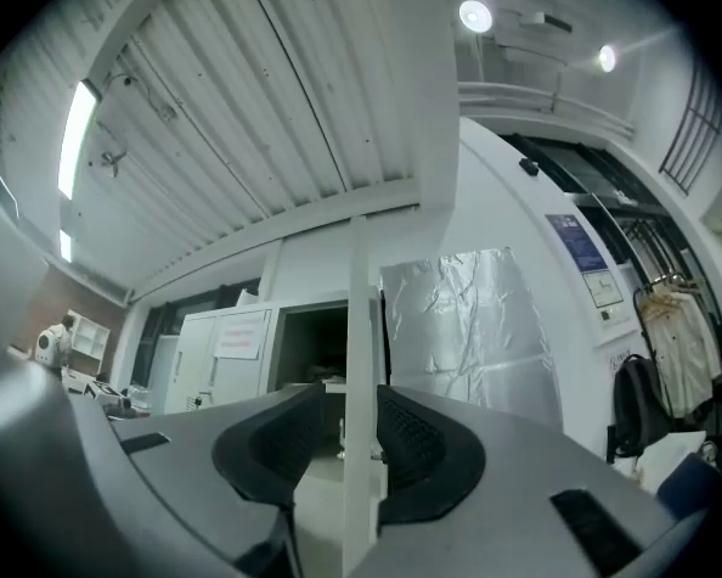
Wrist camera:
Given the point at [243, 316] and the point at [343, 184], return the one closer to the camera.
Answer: the point at [243, 316]
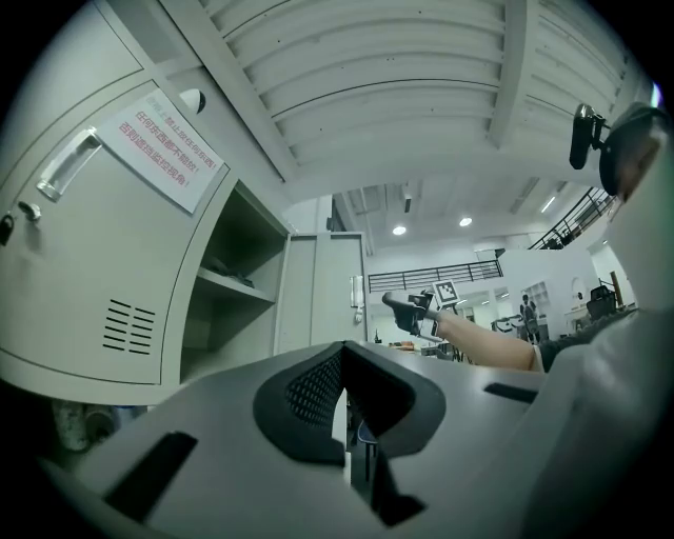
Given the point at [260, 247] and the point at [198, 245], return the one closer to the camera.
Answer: the point at [198, 245]
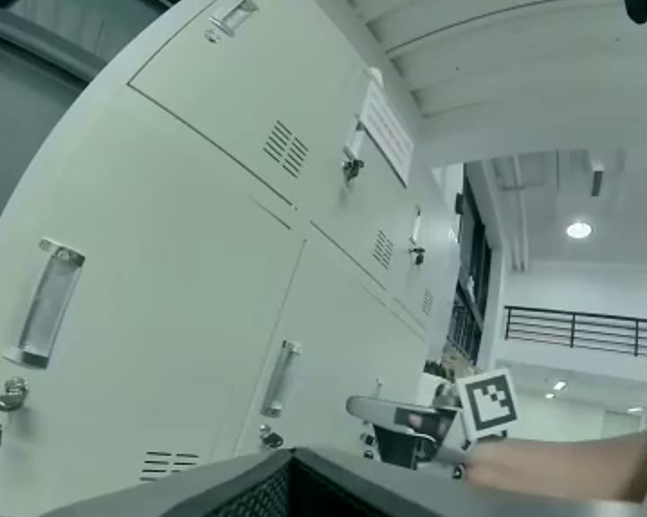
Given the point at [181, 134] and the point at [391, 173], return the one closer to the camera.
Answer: the point at [181, 134]
